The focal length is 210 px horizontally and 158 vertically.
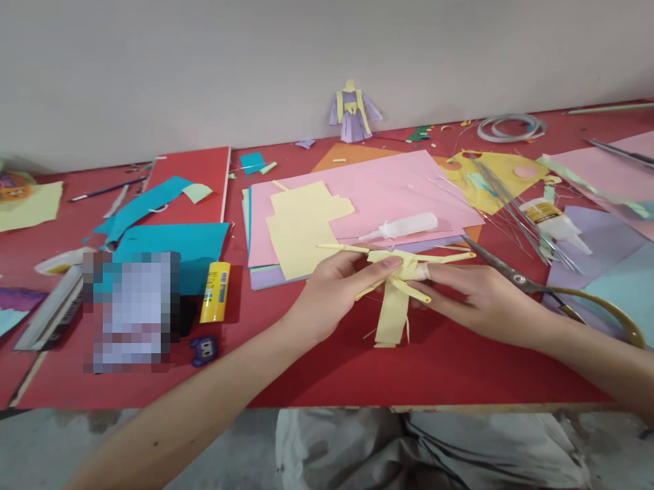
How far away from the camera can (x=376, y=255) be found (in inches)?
7.75

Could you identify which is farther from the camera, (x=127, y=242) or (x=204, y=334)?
(x=127, y=242)

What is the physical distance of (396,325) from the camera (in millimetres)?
200

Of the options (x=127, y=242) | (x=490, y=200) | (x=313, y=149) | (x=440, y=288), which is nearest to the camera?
(x=440, y=288)

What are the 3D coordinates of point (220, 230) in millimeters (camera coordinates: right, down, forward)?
(-168, -31, 349)

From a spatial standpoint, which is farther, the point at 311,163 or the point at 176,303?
the point at 311,163

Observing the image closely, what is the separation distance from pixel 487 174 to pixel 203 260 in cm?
46.4

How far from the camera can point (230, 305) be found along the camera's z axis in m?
0.286

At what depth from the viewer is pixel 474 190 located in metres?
0.306

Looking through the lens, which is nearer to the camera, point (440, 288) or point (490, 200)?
point (440, 288)

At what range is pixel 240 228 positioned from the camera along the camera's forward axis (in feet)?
1.152

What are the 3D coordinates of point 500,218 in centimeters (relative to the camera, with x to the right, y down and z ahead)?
(23.8, -4.8, 27.9)

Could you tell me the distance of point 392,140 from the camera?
39.5 cm

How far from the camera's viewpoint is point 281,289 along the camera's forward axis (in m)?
0.287

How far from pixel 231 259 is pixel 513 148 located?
1.689 feet

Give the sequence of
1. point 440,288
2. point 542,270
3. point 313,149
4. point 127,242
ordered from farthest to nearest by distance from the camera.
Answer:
1. point 313,149
2. point 127,242
3. point 542,270
4. point 440,288

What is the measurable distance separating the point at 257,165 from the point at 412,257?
1.275 ft

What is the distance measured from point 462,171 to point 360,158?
173mm

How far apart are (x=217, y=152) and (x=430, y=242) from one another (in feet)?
1.528

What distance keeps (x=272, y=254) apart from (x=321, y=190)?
159 millimetres

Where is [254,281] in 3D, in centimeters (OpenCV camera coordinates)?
(-9.6, 6.5, 29.2)

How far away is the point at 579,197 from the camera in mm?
275

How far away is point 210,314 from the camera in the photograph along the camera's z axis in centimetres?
26.8
